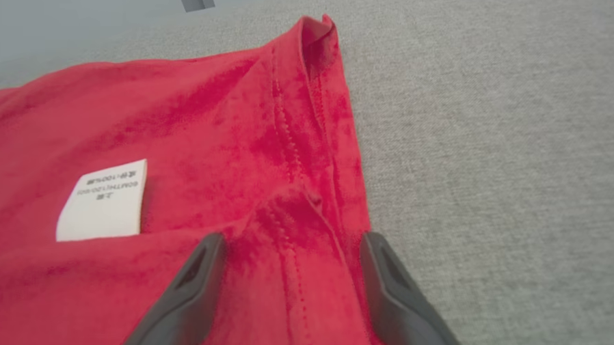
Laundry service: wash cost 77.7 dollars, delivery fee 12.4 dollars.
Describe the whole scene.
A red piece of cloth with stitched edges and a white printed label lies rumpled on a grey textured surface. Two dark gripper fingers reach in from the bottom of the view, on either side of a raised fold of the cloth.

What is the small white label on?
The white label is on the red cloth.

Compare the depth of the spot at x=238, y=12 and the spot at x=379, y=326. Which is farther?
the spot at x=238, y=12

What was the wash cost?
77.7 dollars

Tell me the distance between the spot located at x=292, y=239 and the spot at x=107, y=270. Report lengths in inches.
2.3 in

How far from the camera would you say the spot at x=107, y=270 is (inches)?
3.8 in

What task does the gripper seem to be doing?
It seems to be handling or folding a piece of cloth.

The spot at x=455, y=66 vs the spot located at x=292, y=239, which is nearer the lens?
the spot located at x=292, y=239

